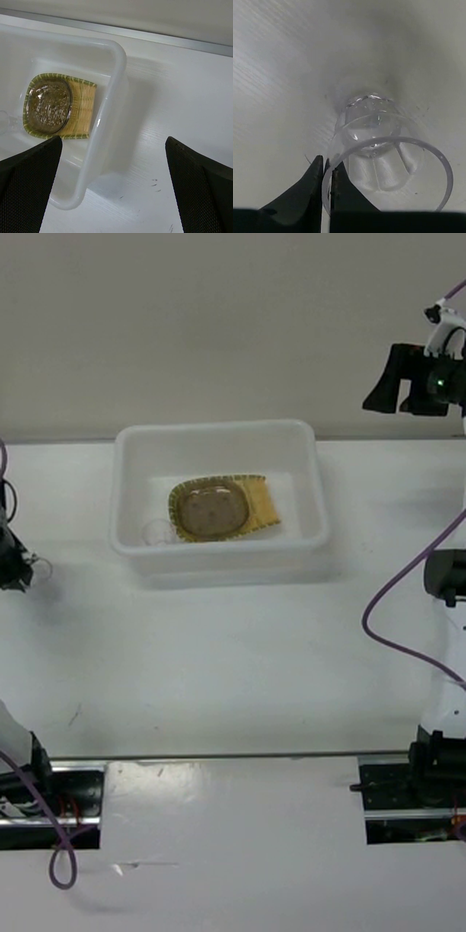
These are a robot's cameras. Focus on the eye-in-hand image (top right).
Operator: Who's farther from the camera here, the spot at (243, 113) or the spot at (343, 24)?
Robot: the spot at (243, 113)
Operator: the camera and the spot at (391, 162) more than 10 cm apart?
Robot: yes
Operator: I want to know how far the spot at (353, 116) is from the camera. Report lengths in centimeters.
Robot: 18.8 cm
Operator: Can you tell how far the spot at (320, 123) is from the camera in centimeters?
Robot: 19.6 cm
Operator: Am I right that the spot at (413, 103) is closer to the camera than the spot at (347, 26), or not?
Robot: no
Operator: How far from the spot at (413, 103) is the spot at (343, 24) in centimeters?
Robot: 7.3 cm
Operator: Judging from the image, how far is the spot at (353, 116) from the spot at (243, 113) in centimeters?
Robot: 7.8 cm
